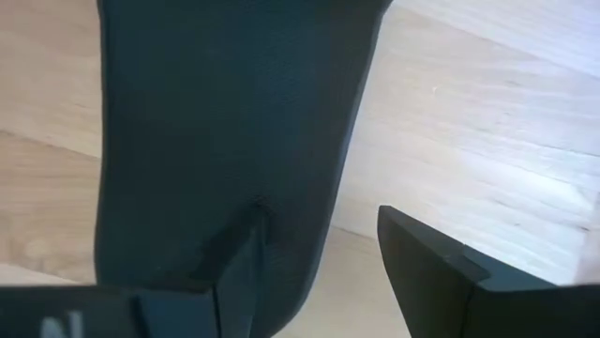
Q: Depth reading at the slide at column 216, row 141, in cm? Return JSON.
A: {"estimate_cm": 11.5}
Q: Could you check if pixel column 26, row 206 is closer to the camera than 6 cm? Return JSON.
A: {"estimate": false}
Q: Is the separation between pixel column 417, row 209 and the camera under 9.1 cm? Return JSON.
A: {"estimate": false}
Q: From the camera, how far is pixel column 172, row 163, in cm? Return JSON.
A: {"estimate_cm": 11.6}
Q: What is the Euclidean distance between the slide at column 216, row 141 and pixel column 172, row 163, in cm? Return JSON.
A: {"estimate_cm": 1.9}
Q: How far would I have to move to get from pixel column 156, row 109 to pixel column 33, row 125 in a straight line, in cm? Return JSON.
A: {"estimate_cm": 4.9}
